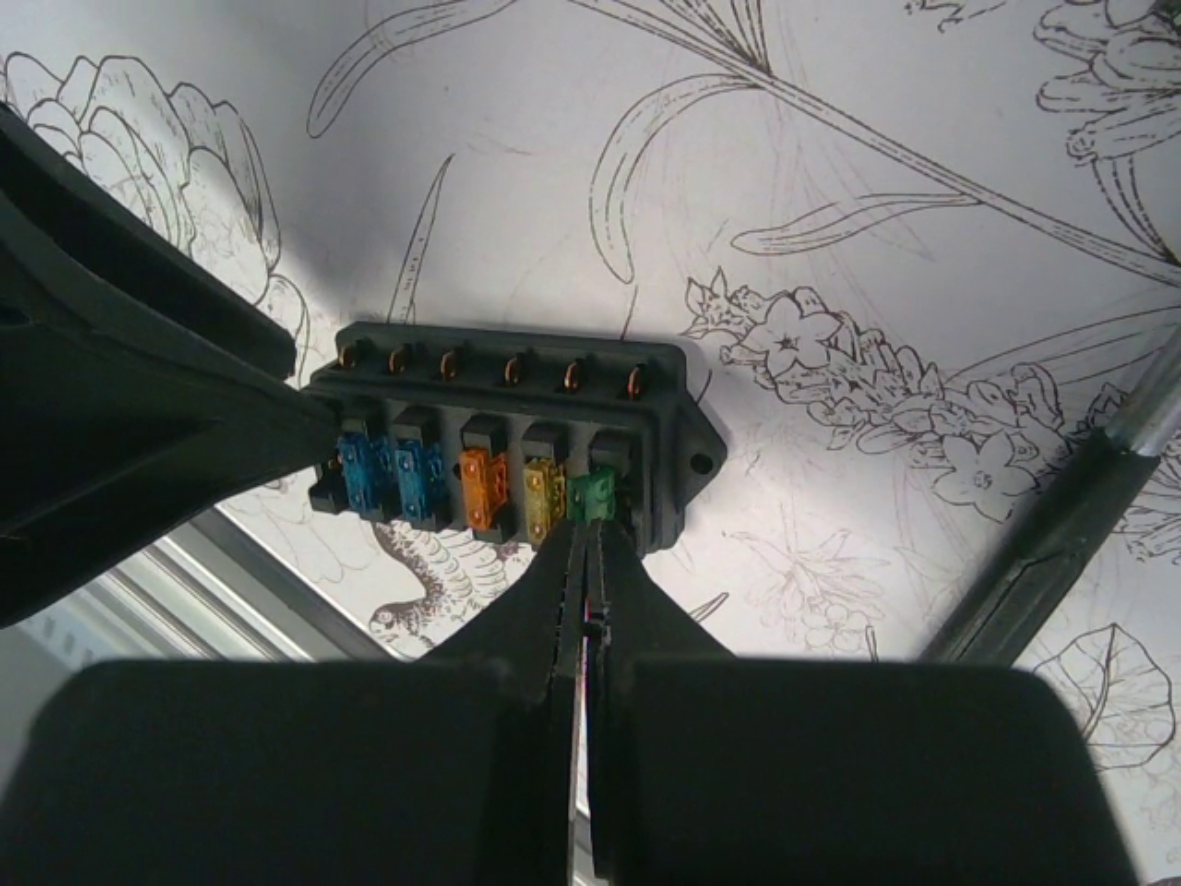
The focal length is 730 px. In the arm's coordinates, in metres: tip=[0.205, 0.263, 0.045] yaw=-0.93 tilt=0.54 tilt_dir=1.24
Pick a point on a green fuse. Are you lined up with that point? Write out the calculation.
Green fuse: pixel (593, 490)
Where the gripper would land: (629, 448)
Offset right in the picture ~ 0.003 m
Offset up in the picture ~ 0.007 m (measured in the arm's xy plane; from this camera angle, the point appears below the landing spot)
Picture right, in the arm's axes = (cos(yaw), sin(yaw)) = (cos(-0.93), sin(-0.93)) = (0.598, -0.802)
Picture up, in the arm's axes = (-sin(yaw), cos(yaw)) = (0.802, 0.598)
Move = offset right * picture right + offset up * picture up = 0.003 * (0.598, -0.802) + 0.007 * (0.802, 0.598) = (0.007, 0.002) m
New position = tip + move = (0.205, 0.263) + (0.007, 0.002) = (0.212, 0.265) m
Distance to move = sqrt(0.007**2 + 0.002**2) = 0.007 m
Lined up (within 0.02 m)? 0.007 < 0.02, so yes
